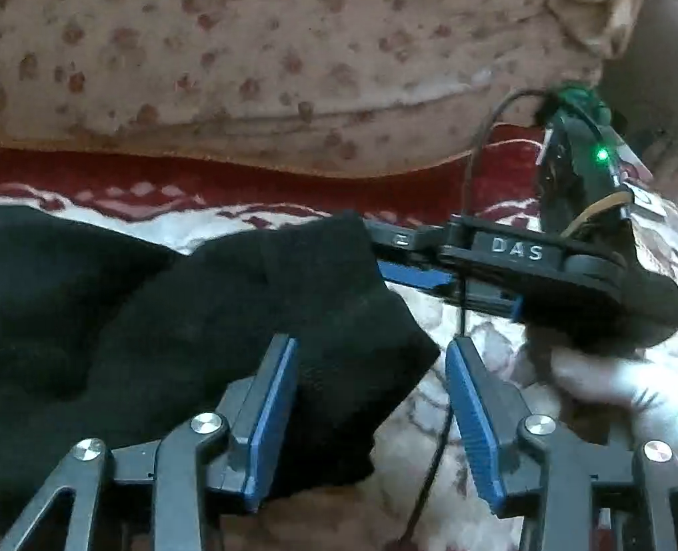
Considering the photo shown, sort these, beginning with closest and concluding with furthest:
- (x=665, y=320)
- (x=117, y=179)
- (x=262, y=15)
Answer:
(x=665, y=320)
(x=117, y=179)
(x=262, y=15)

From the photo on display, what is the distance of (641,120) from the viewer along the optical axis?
2.306 feet

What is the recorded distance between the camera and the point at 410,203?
0.51 metres

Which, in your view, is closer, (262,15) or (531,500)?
(531,500)

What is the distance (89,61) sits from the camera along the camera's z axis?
33.2 centimetres

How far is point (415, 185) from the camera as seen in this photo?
1.738 feet

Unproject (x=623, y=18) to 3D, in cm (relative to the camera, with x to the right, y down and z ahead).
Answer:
(51.9, -47.1, 51.0)

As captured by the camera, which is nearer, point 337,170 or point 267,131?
point 267,131

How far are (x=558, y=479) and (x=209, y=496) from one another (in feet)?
0.21

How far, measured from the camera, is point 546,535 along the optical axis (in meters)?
0.05

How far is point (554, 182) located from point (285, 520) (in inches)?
9.18

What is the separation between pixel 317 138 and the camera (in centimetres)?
47.4

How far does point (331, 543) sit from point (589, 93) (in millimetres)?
799

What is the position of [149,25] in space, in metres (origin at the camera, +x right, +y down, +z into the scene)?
(-0.213, -0.266, 0.351)

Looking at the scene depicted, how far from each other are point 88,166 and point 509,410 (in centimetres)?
41.6

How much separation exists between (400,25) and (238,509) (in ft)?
1.94

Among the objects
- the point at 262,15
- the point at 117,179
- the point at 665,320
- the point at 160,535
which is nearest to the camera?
the point at 160,535

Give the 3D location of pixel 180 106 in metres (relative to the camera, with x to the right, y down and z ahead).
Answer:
(-0.173, -0.177, 0.390)

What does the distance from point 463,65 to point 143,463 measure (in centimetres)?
61.9

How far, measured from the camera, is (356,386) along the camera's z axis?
0.499 feet

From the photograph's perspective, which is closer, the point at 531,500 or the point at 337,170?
the point at 531,500

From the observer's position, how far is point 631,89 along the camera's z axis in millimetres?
705

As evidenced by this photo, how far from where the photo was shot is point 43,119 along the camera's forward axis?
330 millimetres
